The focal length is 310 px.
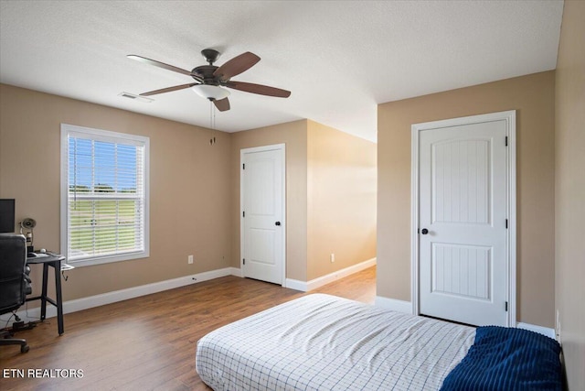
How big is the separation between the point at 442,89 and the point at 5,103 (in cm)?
455

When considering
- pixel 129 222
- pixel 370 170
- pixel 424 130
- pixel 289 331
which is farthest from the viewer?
pixel 370 170

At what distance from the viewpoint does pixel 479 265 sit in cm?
319

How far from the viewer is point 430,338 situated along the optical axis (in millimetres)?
2008

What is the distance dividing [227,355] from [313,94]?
274cm

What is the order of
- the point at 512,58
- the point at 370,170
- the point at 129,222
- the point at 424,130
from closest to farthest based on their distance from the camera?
the point at 512,58 → the point at 424,130 → the point at 129,222 → the point at 370,170

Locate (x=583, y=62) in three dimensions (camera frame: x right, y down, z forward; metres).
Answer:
(1.03, -0.47, 1.11)

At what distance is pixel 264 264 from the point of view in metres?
5.07

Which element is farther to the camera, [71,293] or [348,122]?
[348,122]

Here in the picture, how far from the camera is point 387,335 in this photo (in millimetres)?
2049

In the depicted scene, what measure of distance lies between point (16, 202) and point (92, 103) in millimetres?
1397

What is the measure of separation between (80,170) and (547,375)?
452 centimetres

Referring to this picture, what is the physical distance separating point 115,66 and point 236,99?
1294 mm

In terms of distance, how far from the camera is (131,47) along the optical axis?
7.91 feet

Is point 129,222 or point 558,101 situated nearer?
point 558,101

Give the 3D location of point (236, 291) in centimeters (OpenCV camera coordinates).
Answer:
(-81, 138, 452)

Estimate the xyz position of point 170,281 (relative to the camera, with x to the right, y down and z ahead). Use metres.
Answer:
(-1.80, 1.27, 4.62)

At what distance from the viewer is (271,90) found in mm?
2506

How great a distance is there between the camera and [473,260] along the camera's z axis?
323cm

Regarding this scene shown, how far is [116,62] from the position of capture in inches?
106

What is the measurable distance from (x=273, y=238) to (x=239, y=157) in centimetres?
158

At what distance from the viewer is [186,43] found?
2365mm

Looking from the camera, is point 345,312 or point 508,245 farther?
point 508,245
